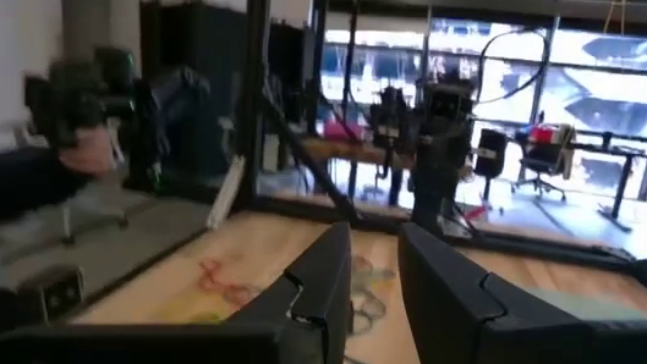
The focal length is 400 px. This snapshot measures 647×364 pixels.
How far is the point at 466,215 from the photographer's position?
750 millimetres

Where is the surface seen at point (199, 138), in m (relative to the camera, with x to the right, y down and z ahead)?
(-0.806, -0.286, 2.654)

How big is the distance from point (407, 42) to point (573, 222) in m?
2.265

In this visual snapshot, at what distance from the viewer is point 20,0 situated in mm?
3016

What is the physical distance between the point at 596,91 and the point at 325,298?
14.864 ft

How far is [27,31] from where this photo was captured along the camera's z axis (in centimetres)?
310.3

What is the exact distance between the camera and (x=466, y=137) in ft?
1.735

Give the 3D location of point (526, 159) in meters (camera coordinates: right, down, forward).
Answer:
(1.887, -0.211, 3.589)

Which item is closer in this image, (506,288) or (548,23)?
(506,288)

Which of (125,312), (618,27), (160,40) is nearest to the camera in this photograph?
(125,312)

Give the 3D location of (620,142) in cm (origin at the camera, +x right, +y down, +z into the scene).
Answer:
(284.4, -38.0, 362.6)

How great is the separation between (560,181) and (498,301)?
4.360 metres

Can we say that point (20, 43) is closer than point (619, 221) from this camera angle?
Yes

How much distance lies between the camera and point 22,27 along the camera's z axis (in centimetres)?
306.6

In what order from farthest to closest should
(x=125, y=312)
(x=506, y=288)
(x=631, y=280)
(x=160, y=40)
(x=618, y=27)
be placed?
(x=618, y=27) → (x=160, y=40) → (x=631, y=280) → (x=125, y=312) → (x=506, y=288)

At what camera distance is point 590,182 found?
3.741 meters

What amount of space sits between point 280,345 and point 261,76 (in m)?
0.750

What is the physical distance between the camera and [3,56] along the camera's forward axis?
295.5 cm

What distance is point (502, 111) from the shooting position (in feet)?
12.583

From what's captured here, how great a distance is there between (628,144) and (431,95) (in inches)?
162.29

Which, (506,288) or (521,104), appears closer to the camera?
(506,288)

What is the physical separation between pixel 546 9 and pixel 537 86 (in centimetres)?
70.7

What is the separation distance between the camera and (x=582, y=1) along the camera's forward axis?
3527 mm
